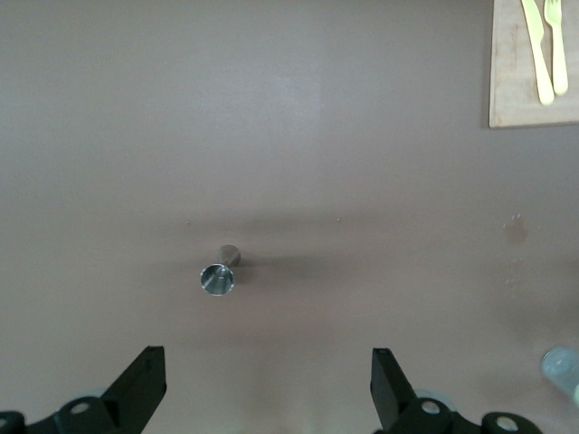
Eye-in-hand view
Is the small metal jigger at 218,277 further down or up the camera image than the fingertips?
In the camera image, the small metal jigger at 218,277 appears further up.

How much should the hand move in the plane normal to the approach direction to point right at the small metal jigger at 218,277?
Move 3.8 inches to the left and 1.9 inches down.

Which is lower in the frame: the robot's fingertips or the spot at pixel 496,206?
The robot's fingertips are lower in the frame.

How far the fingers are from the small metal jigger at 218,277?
Something like 14.0 inches.

